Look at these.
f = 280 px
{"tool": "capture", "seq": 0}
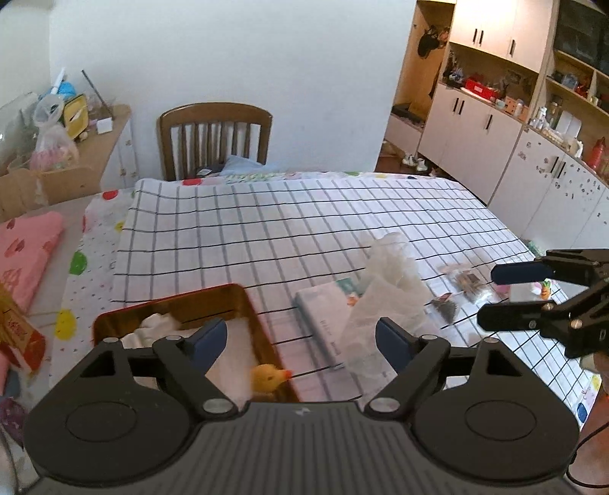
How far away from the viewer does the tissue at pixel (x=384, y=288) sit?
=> 373 mm
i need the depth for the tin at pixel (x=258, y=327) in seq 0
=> 293 mm
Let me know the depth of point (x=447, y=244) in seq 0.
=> 546 mm
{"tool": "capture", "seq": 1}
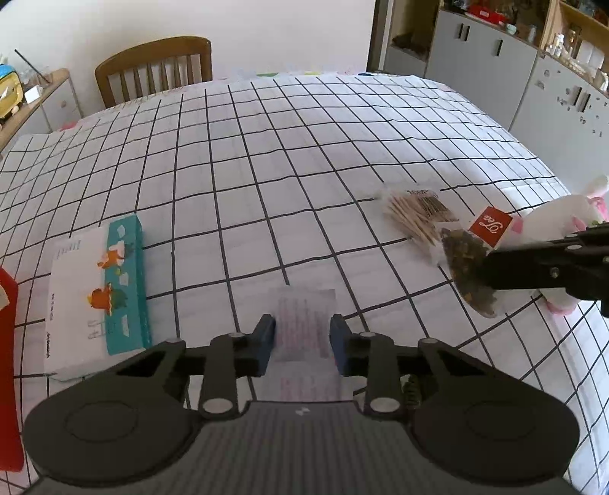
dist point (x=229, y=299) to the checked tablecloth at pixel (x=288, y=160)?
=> 158 mm
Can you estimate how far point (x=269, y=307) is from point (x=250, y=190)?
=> 115 mm
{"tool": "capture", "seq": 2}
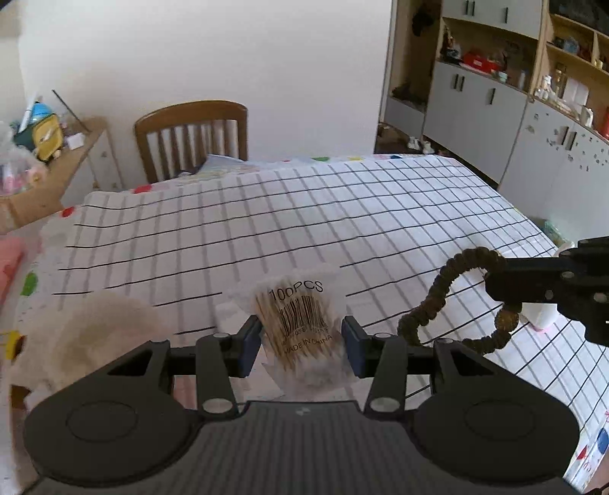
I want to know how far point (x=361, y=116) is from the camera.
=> 1311 mm
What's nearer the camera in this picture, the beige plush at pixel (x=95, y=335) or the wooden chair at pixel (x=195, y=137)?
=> the beige plush
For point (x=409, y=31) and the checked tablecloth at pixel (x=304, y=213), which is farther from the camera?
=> point (x=409, y=31)
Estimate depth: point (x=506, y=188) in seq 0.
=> 1834 mm
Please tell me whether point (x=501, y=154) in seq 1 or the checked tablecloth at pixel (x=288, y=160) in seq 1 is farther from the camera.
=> point (x=501, y=154) in seq 1
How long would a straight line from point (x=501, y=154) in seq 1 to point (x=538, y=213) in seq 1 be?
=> 211 mm
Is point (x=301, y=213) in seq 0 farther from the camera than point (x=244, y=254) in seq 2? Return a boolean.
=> true
